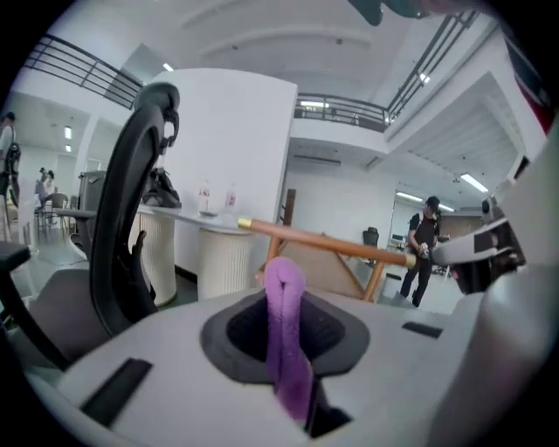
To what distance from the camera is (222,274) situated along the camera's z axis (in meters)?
0.503

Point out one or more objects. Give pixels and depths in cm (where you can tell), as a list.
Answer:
- cloth (287, 333)
- rail (332, 245): 22.3 cm
- person (425, 249)

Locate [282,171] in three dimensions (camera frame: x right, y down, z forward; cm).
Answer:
(1.4, -39.4, 93.8)

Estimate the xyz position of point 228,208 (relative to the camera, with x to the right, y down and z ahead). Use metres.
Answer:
(-0.325, -0.101, 0.786)

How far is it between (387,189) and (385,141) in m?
1.588

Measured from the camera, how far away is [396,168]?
8.903 feet

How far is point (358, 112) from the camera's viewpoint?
2100mm

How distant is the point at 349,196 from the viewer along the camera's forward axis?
3228mm

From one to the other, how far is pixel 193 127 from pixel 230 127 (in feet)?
1.558

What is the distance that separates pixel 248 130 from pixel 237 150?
0.194 m

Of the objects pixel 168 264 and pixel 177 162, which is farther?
pixel 177 162

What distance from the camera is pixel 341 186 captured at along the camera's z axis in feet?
10.683

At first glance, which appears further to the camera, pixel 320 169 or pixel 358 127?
pixel 320 169

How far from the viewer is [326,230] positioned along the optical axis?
133.70 inches

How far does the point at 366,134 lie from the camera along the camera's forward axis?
1.961m

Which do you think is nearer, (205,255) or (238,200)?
(205,255)

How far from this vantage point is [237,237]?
497 millimetres

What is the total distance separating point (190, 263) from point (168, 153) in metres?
1.215
